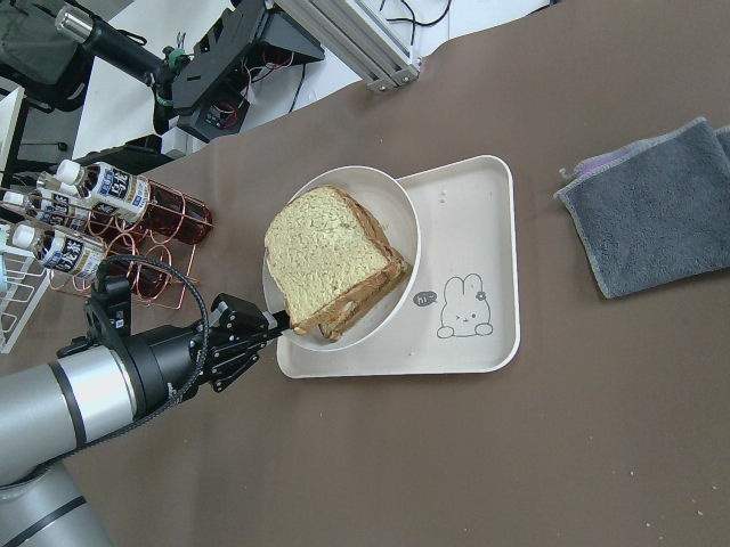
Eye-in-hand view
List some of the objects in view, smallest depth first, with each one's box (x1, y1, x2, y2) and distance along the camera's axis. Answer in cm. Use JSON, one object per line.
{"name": "gray towel", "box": [555, 117, 730, 299], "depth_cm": 43.8}
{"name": "white rectangular tray", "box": [277, 156, 520, 378], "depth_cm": 52.4}
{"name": "sandwich", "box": [265, 186, 411, 341], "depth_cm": 53.6}
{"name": "white round plate", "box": [263, 166, 421, 351], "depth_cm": 57.3}
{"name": "bottle with white cap", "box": [56, 160, 212, 245], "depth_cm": 68.6}
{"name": "bottle with white cap", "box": [11, 222, 169, 299], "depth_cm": 72.9}
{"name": "bottle with white cap", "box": [2, 186, 88, 231], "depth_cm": 74.1}
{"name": "copper wire rack", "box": [6, 182, 213, 309], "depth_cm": 75.9}
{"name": "white wire basket", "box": [0, 224, 50, 353], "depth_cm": 115.9}

